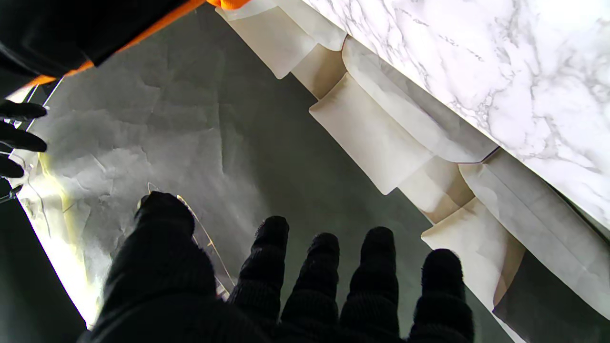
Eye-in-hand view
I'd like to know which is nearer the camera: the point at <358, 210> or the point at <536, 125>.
point at <536, 125>

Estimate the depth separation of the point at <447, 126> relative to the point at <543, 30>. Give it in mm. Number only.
393

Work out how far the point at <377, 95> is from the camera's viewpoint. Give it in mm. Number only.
655

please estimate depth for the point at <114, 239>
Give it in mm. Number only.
814

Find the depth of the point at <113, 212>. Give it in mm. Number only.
836

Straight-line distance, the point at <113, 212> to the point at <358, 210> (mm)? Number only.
773

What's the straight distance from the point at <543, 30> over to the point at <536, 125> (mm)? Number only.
123

